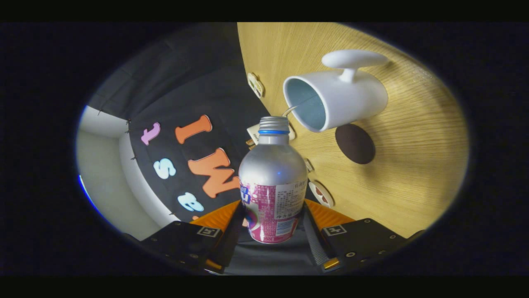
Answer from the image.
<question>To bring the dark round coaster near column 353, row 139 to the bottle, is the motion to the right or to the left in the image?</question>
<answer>Left</answer>
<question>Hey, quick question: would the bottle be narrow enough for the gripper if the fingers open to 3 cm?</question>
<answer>No</answer>
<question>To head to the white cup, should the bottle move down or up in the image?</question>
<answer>Up</answer>
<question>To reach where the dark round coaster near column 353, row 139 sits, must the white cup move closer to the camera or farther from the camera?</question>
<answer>Farther</answer>
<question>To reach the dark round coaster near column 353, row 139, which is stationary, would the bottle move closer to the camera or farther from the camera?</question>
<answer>Farther</answer>
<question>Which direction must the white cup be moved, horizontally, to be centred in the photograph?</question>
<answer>Left</answer>
